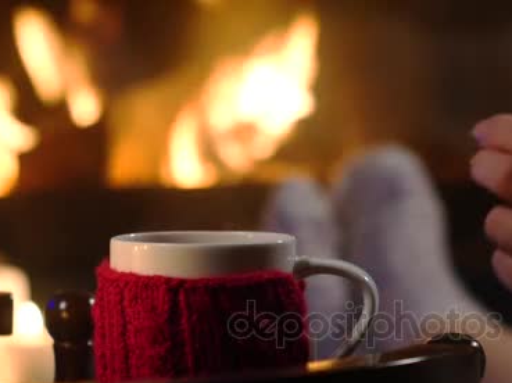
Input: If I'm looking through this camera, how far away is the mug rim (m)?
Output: About 0.78 m.
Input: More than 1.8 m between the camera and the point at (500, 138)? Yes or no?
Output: No.
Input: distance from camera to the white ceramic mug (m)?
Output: About 0.74 m.
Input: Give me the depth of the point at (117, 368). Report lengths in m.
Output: About 0.75 m.
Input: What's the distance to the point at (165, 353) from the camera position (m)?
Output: About 0.73 m.
